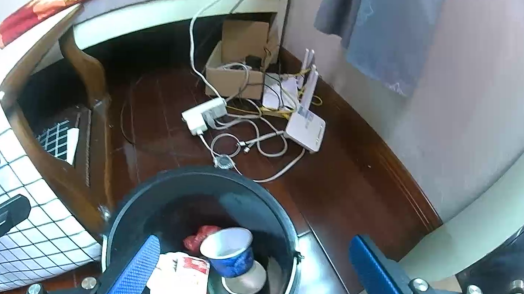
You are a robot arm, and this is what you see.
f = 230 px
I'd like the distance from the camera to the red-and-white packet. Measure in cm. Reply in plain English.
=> 33.5 centimeters, roughly.
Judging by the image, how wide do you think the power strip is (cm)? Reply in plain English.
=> 8.4 centimeters
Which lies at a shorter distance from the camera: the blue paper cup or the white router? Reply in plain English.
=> The blue paper cup sits closer.
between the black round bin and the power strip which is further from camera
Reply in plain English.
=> Looks like the power strip.
